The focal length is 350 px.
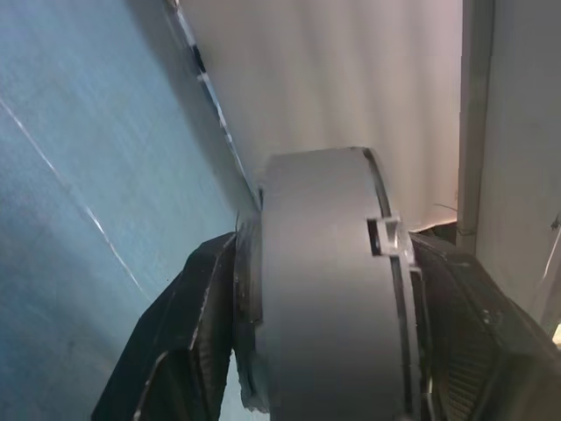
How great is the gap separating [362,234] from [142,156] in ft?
0.823

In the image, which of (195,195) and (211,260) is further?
(195,195)

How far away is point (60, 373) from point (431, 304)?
138mm

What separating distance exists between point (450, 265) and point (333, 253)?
0.025m

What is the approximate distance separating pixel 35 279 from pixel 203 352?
0.362 feet

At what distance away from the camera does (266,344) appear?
2.61 inches

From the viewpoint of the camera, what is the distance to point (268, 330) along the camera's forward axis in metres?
0.066

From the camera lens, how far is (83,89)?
0.733 feet

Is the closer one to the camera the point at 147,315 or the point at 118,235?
the point at 147,315

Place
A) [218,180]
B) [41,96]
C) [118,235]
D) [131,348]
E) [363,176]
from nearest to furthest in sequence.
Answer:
[131,348] < [363,176] < [41,96] < [118,235] < [218,180]

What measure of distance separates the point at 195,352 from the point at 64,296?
11.8 centimetres

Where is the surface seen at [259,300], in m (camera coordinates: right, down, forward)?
(-0.005, 0.018, 0.072)

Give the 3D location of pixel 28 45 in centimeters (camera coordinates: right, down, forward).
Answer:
(-13.6, -9.1, 18.3)

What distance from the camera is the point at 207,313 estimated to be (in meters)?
0.068

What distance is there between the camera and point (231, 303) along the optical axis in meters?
0.081

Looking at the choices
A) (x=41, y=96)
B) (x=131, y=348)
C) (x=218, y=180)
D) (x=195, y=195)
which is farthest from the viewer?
(x=218, y=180)

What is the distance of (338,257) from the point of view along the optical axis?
0.226 feet

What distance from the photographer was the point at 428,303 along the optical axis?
7.5 cm

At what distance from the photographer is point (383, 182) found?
8.3 centimetres

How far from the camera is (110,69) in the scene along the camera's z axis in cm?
27.5

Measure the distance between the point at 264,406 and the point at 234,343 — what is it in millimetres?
15

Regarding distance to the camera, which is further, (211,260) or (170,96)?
(170,96)

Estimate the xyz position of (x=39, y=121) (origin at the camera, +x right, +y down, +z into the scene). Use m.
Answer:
(-0.122, -0.047, 0.172)
